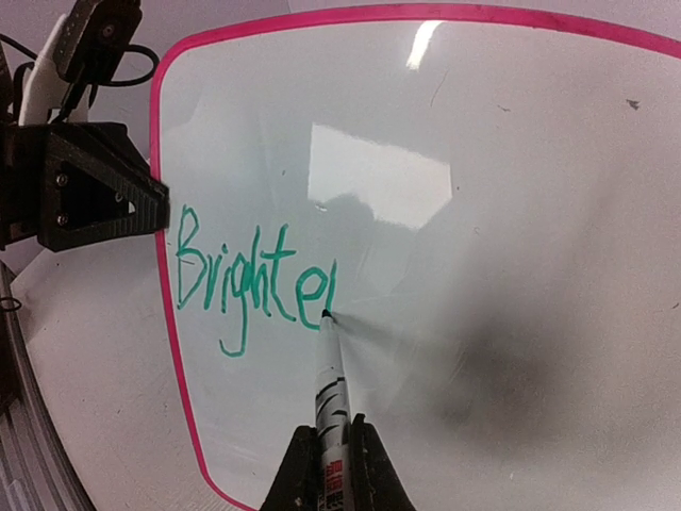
[request] Please report the distance between the lens and the spot at pixel (418, 117). In inches, please. Round it. Leave out the unit.
[reply] 4
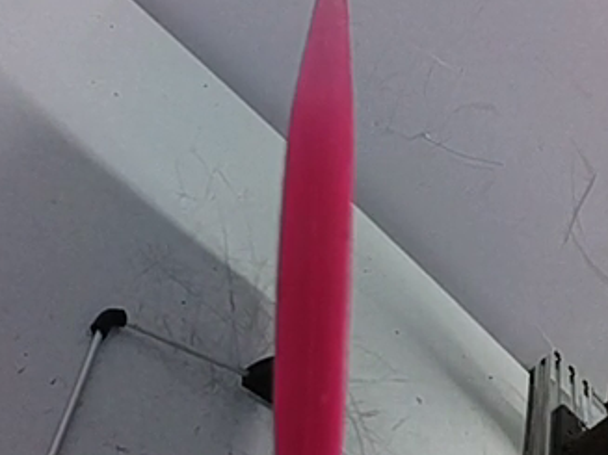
[request] Please report the distance between the lens and the spot at pixel (417, 123). In inches, please. Round it. Leave out the unit.
[reply] 28
